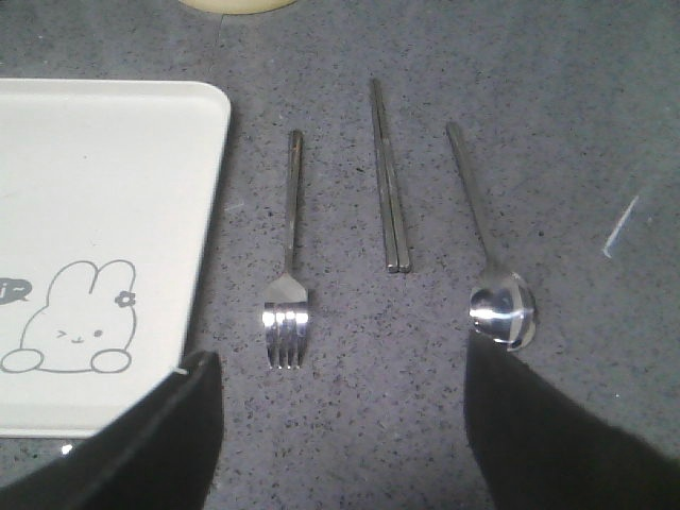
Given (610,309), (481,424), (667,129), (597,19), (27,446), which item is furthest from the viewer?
(597,19)

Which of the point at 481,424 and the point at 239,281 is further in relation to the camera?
the point at 239,281

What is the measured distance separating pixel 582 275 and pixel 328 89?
0.769 ft

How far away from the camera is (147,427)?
0.267ft

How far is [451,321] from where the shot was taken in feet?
0.958

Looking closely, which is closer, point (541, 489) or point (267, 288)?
point (541, 489)

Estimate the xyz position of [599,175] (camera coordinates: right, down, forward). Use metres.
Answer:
(0.180, -0.046, 0.361)

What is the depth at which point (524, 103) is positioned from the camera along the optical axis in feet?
1.339

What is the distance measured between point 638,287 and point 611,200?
6.8 centimetres

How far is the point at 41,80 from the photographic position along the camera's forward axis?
40.3cm

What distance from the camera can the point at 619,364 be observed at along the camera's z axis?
0.277 m

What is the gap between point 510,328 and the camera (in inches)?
11.35

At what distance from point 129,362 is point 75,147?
18.2 cm

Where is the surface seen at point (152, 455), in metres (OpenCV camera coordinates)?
(-0.027, 0.031, 0.078)

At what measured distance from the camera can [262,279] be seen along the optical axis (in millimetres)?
309

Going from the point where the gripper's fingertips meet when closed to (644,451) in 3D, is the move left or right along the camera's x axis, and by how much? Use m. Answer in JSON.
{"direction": "right", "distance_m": 0.039}

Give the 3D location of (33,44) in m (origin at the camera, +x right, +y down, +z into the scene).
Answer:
(-0.263, -0.173, 0.458)

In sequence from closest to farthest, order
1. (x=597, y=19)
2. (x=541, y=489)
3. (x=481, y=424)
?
1. (x=541, y=489)
2. (x=481, y=424)
3. (x=597, y=19)

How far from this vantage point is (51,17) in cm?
48.4

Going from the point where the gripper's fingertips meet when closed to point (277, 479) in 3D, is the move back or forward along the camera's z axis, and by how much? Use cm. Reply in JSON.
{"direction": "forward", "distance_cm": 12.6}

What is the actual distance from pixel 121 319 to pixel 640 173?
0.346 metres

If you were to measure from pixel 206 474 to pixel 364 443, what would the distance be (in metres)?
0.162

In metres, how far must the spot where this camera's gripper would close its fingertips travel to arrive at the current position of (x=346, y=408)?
0.154

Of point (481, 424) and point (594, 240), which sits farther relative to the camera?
point (594, 240)

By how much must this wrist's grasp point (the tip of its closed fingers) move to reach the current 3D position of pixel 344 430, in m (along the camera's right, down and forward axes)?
(0.001, 0.060, 0.139)

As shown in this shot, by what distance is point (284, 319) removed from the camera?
290 mm

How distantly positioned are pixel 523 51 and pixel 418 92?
110mm
